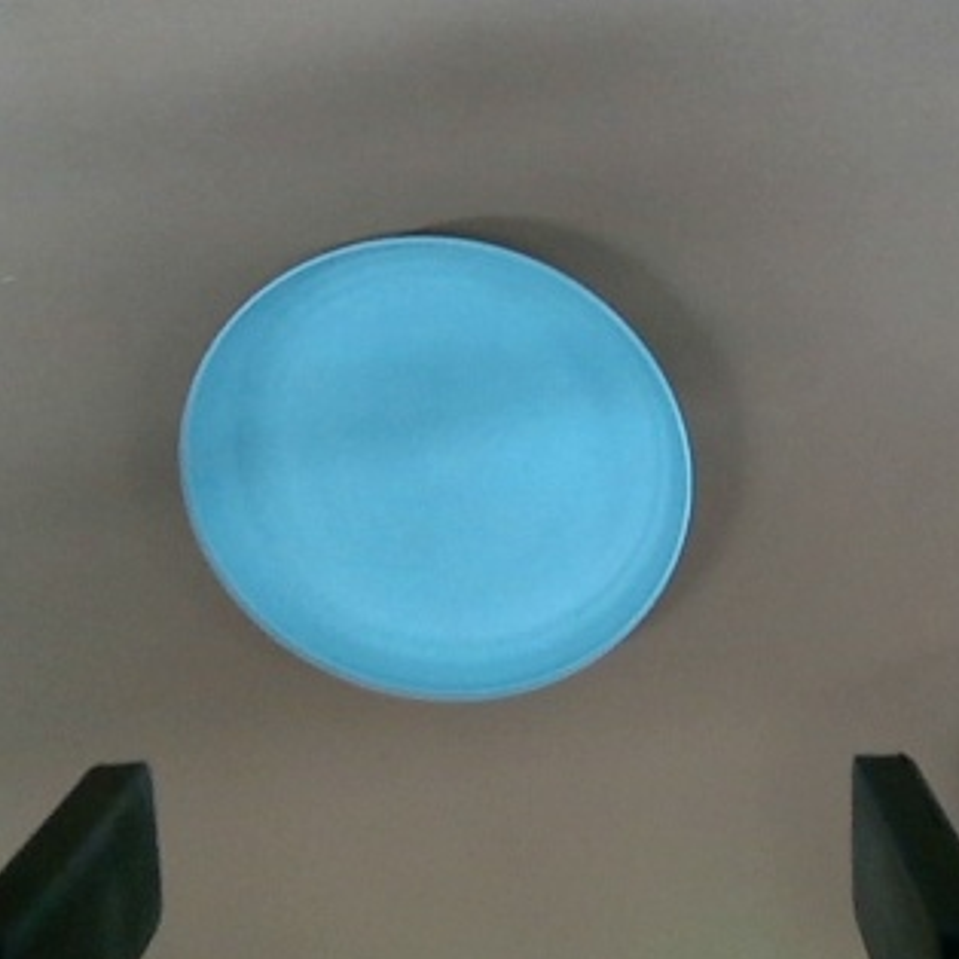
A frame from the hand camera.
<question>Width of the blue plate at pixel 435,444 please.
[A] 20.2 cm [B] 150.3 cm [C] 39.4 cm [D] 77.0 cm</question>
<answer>[A] 20.2 cm</answer>
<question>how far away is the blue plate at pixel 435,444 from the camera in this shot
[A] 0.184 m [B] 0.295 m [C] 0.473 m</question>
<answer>[C] 0.473 m</answer>
